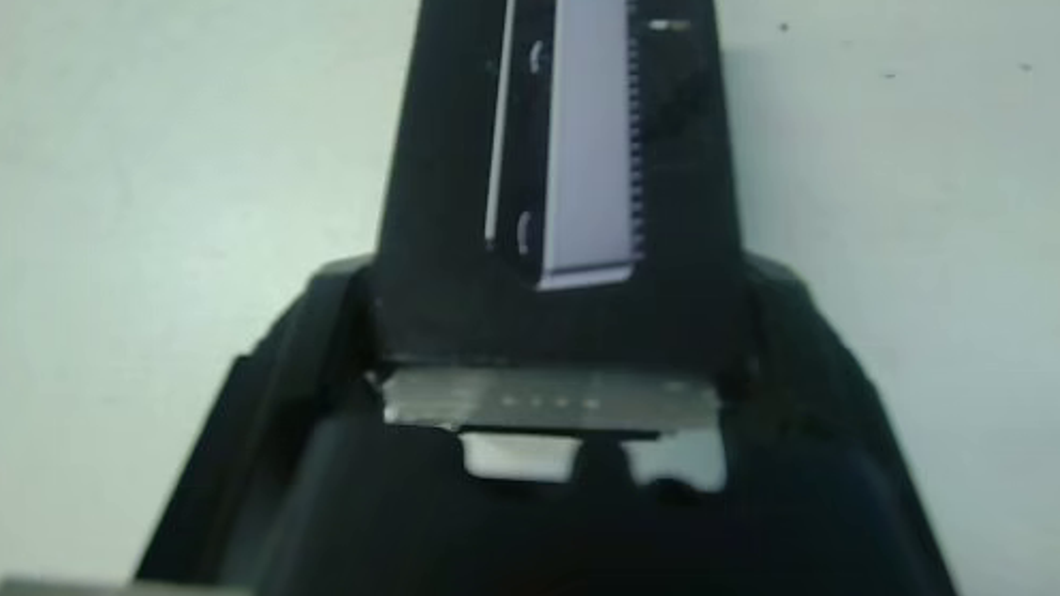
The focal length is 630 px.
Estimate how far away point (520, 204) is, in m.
0.10
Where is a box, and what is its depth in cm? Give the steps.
Position in the image: (560, 233)
Edge pixels: (400, 126), (725, 126)
Span in pixels = 725 − 400 = 325 px
Physical span ≈ 5.3 cm
Depth = focal length × physical span ÷ span in pixels = 630 × 5.3 ÷ 325 = 10.3 cm
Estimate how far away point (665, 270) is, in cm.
9.3
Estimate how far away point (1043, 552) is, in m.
0.14
